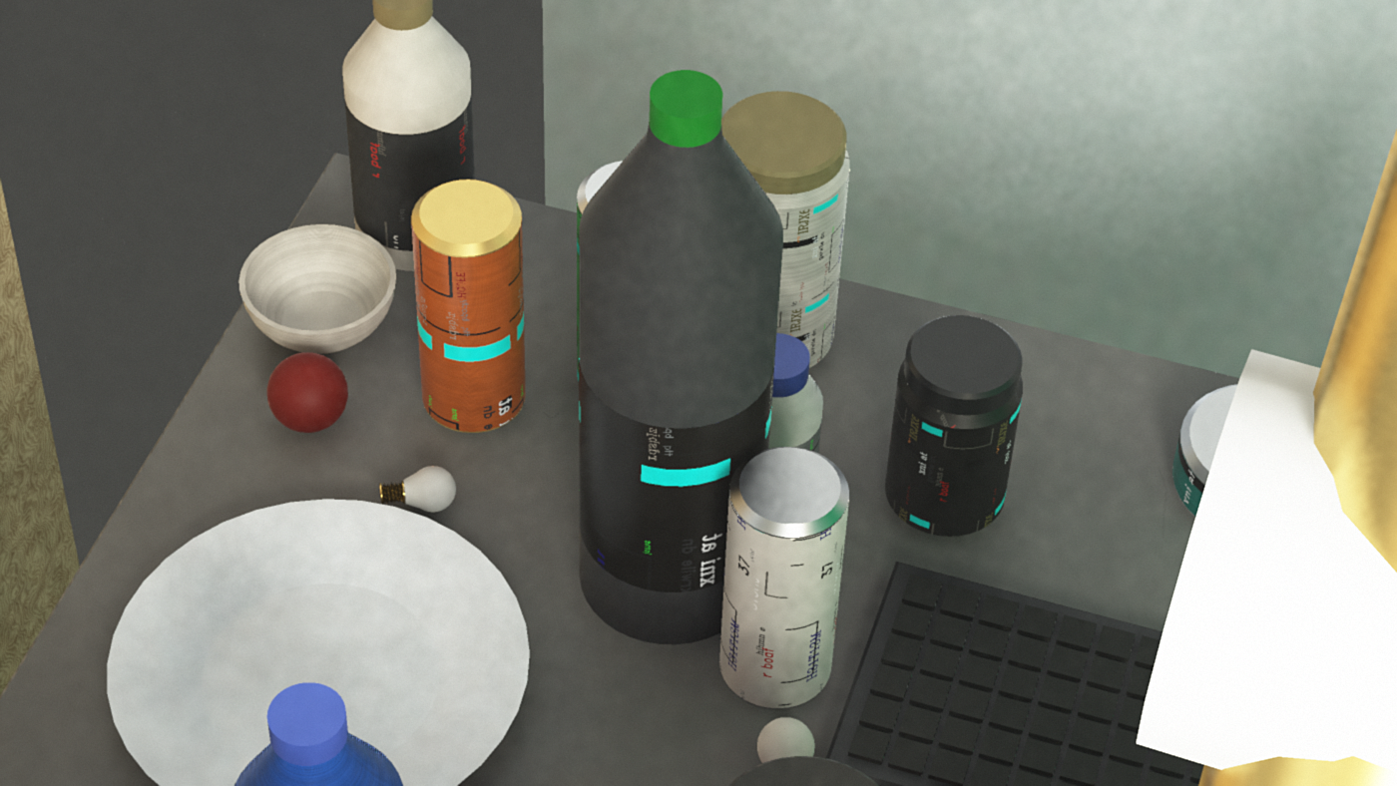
**Question:** Tell me how far into the scene the bottle @ (405, 120) sits, measured from the camera.
**Answer:** about 4.8 feet

**Question:** Tell me how far into the scene the jar @ (954, 425) sits, measured from the camera.
**Answer:** about 4.4 feet

**Question:** Tell me how far into the scene point (423, 617) sits, measured from the camera.
**Answer:** about 4.5 feet

